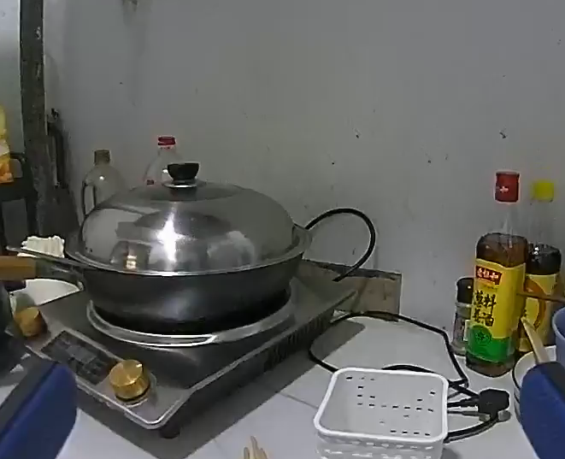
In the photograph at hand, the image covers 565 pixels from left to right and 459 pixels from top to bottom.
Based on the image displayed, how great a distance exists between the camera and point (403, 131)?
0.767m

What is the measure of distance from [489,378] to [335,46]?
0.548m

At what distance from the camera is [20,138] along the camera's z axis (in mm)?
1188

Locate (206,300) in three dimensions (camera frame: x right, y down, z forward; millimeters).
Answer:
(-84, 79, 575)

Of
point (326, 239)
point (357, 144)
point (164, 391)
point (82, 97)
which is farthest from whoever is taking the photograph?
point (82, 97)

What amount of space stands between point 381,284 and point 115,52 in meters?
0.762

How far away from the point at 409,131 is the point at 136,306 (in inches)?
18.33

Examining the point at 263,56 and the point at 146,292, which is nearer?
the point at 146,292

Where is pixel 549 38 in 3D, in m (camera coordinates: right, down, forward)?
(0.363, -0.258, 0.614)

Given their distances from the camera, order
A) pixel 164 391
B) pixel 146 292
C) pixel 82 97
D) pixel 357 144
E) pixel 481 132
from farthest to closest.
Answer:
pixel 82 97
pixel 357 144
pixel 481 132
pixel 146 292
pixel 164 391

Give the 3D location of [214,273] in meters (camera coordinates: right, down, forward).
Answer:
(-0.073, 0.047, 0.556)

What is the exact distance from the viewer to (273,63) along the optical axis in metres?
0.867

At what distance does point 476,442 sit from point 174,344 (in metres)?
0.351

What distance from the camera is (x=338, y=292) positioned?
0.743 metres

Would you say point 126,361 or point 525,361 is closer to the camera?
point 126,361

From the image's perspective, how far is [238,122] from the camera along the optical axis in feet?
3.066

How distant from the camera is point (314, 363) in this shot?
27.63 inches

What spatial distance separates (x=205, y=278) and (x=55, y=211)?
0.813 metres

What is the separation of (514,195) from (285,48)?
46.3cm

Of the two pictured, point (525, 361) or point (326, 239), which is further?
point (326, 239)

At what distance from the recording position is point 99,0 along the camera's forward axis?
1090 millimetres

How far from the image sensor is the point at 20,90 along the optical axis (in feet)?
3.966

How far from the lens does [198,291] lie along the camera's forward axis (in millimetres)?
562
